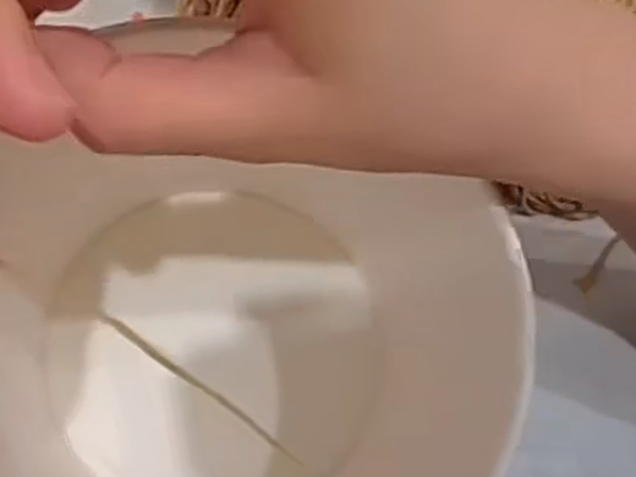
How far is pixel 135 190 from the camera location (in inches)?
13.56

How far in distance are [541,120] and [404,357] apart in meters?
0.174

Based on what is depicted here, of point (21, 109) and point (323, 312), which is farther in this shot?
point (323, 312)

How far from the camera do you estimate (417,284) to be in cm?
34.0

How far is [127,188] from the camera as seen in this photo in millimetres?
343

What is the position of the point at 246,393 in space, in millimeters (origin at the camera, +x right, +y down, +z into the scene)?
(-28, 61, 332)

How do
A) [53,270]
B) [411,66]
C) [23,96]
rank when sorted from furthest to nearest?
[53,270] > [411,66] > [23,96]

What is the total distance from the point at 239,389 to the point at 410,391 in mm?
68

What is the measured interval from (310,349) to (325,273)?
31 millimetres

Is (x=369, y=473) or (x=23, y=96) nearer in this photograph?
(x=23, y=96)

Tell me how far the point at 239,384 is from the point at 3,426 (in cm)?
9.1

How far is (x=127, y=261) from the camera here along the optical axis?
1.118ft

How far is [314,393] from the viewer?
0.337 meters

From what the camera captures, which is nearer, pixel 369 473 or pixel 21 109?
pixel 21 109

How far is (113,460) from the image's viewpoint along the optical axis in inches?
12.85

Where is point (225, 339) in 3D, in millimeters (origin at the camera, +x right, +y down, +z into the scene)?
(-36, 40, 335)

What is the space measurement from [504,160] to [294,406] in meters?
0.178

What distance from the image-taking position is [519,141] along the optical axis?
0.182 m

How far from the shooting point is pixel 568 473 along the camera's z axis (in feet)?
1.134

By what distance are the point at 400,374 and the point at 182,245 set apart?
10.2cm

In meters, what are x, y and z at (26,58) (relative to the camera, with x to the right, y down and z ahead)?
(-0.048, -0.030, 0.148)

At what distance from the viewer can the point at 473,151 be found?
0.184 meters

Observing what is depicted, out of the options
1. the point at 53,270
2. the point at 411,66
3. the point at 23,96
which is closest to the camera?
the point at 23,96
